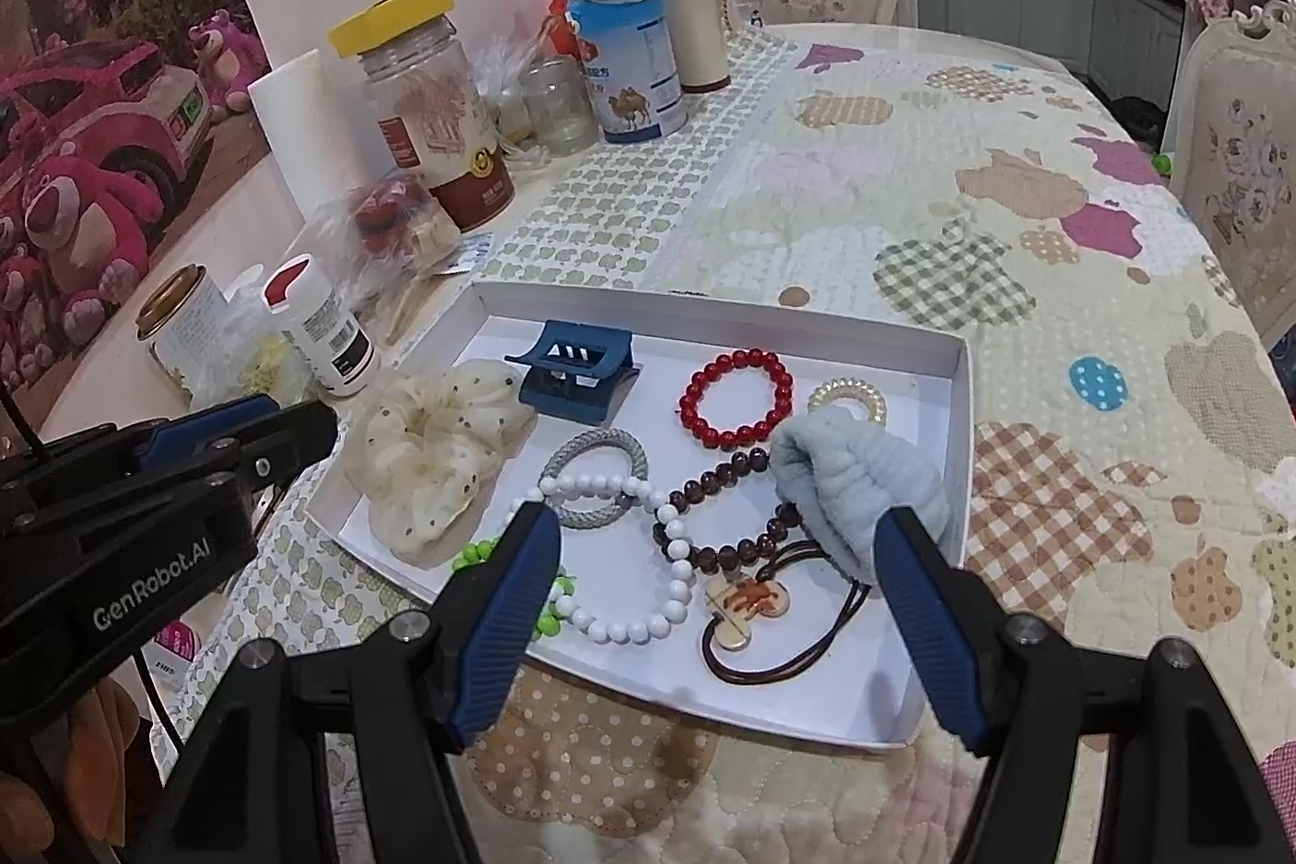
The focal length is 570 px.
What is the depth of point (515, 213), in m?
0.532
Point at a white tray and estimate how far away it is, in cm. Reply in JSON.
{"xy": [863, 694], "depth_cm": 19.7}
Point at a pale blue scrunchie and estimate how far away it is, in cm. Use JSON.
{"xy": [837, 466], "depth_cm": 23.1}
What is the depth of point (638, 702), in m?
0.211
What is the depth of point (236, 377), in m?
0.330
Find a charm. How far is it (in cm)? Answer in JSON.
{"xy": [745, 598], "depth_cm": 23.0}
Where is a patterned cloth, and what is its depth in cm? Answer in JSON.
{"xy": [1124, 519], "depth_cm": 22.3}
